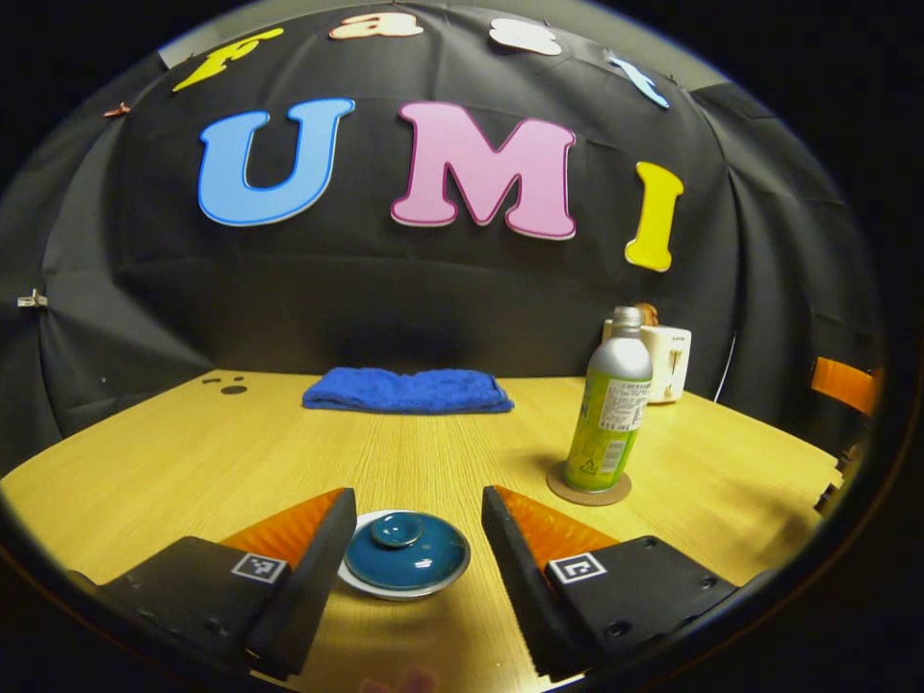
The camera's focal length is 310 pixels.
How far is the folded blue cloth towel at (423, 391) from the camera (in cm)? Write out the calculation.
Physical span ≈ 33.6 cm
Opposite edges: (307, 390), (505, 392)
Span in the image = √((505 - 307)² + (392 - 390)²) = 198 px
Distance from the camera = focal length × physical span / span in the image = 310 × 33.6 / 198 = 52.6 cm
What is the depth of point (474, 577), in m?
0.15
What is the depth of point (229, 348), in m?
0.62
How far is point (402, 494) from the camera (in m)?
0.26
